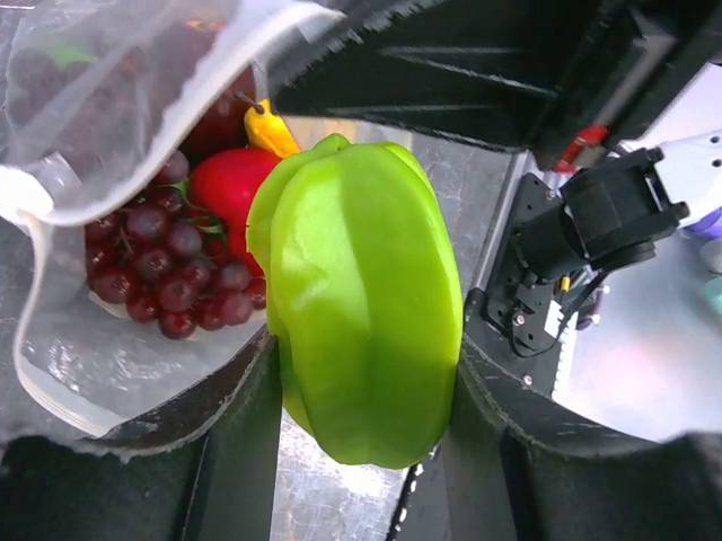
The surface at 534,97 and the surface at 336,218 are 7.3 cm apart.
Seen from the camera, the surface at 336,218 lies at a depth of 10.5 cm.
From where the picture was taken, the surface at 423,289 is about 10.5 cm away.
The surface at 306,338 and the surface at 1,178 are 11.5 cm apart.
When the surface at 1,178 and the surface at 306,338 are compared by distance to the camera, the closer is the surface at 306,338.
